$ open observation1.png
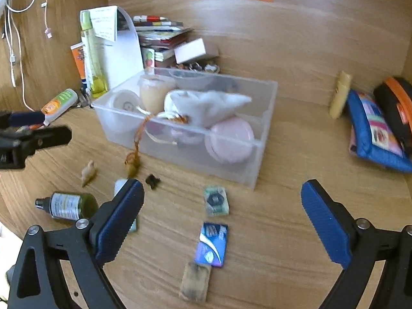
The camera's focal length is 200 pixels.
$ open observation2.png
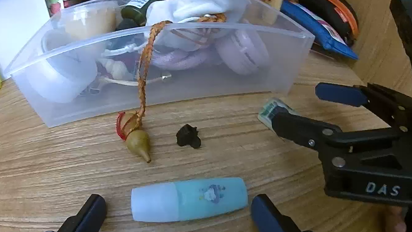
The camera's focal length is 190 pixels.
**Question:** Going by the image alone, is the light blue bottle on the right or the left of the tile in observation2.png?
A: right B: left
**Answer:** B: left

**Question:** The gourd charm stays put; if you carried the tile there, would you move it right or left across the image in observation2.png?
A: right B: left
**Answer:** B: left

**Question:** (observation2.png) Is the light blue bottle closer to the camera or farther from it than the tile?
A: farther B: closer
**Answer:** B: closer

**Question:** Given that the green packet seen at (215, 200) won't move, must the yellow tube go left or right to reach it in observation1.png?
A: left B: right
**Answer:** A: left

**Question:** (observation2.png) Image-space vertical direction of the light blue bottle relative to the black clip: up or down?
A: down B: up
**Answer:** A: down

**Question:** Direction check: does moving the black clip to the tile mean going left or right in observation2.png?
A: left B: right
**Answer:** B: right

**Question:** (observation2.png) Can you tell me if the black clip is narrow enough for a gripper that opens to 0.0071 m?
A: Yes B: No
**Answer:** B: No

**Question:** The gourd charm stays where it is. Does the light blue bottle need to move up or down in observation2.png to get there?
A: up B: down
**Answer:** A: up

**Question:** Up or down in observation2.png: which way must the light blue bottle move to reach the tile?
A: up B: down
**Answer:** A: up

